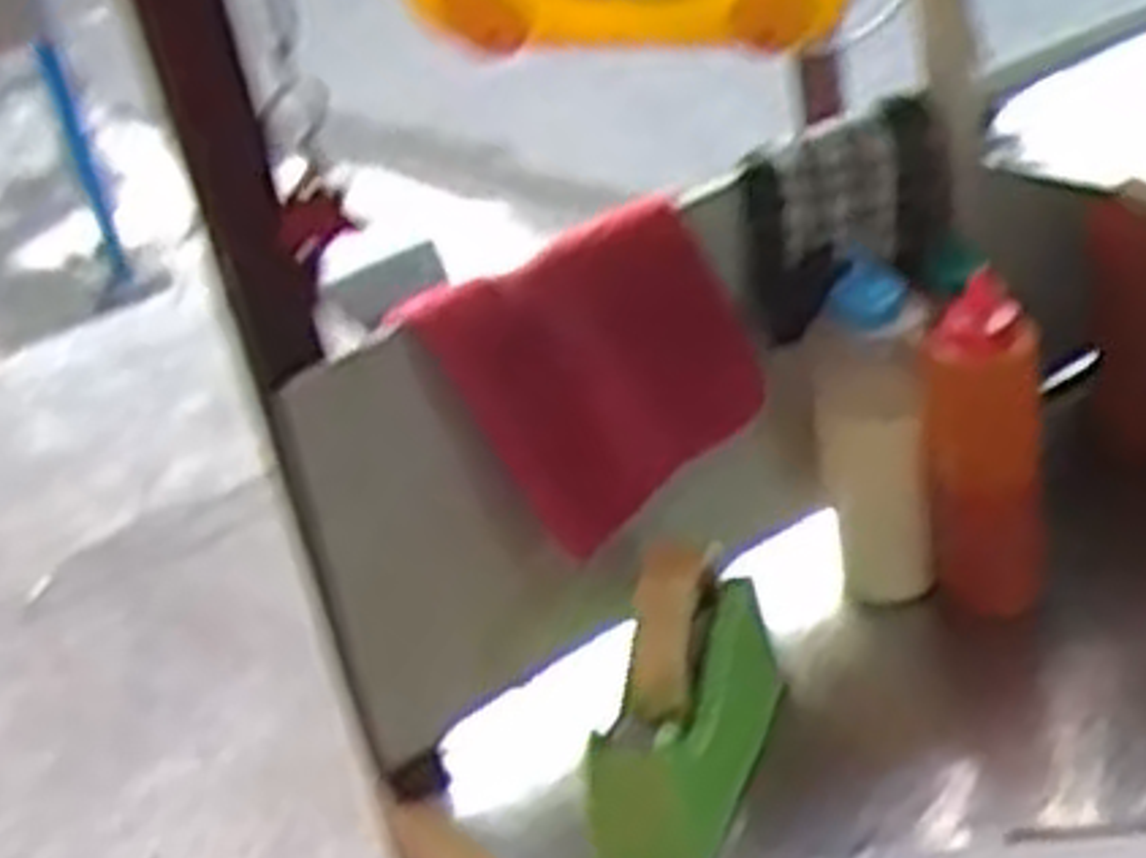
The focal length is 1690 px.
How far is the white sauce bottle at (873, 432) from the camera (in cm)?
94.1
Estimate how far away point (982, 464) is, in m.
0.90
